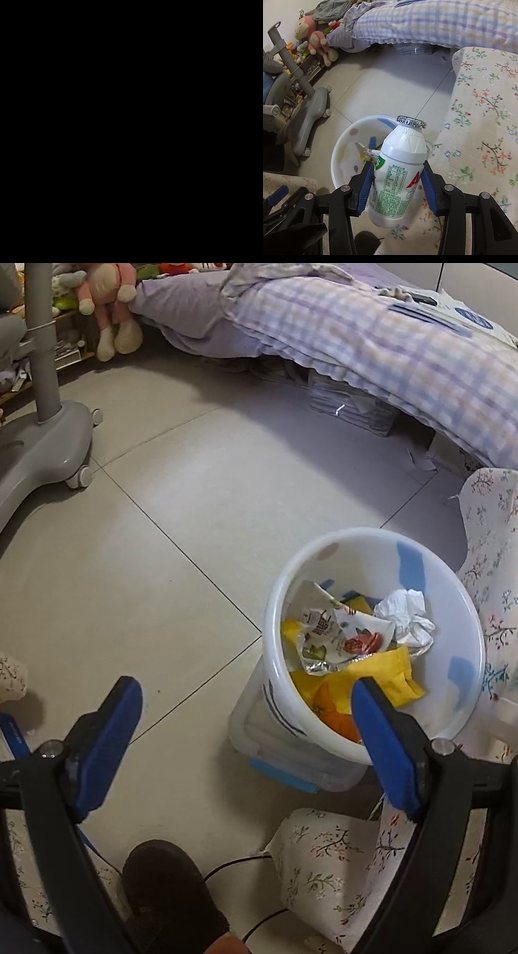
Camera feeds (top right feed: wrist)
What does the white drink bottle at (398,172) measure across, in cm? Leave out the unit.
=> 3.8
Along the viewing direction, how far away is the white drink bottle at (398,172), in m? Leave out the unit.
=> 0.096
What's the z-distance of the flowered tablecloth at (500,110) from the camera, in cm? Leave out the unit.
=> 15.8
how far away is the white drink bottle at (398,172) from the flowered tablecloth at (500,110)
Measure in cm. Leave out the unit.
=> 19.2
